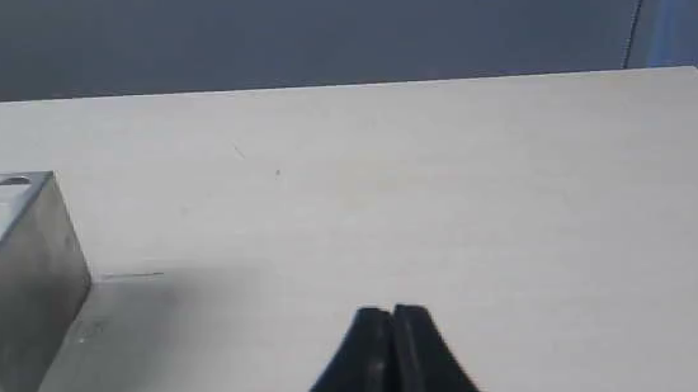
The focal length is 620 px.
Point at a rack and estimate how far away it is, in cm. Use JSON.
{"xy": [29, 287], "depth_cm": 33.7}
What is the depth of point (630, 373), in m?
0.340
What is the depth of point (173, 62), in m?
0.942
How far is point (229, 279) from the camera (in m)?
0.413
